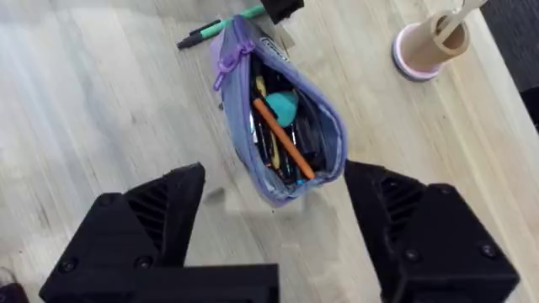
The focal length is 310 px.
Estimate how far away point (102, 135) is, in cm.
36.0
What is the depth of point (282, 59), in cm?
31.1
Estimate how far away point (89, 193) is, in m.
0.35
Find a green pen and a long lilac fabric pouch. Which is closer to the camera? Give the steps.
Green pen: at (210, 32), depth ≈ 38.6 cm
Long lilac fabric pouch: at (242, 42), depth ≈ 29.5 cm
Comparison: 29.5 < 38.6
Closer: long lilac fabric pouch
